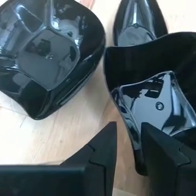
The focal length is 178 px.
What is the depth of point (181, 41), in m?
0.12
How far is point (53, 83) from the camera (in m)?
0.13
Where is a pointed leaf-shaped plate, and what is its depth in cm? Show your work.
Pixel: (135, 21)
Edge pixels: (114, 23), (165, 23)
Apparent span = 165 - 114 = 51 px
Actual span ≈ 4.6 cm
Depth = focal length × actual span / apparent span = 178 × 4.6 / 51 = 16.1 cm
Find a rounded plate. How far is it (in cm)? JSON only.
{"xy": [39, 54], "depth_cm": 13.6}
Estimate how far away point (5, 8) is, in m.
0.13
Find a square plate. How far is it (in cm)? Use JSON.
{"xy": [177, 103], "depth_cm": 13.3}
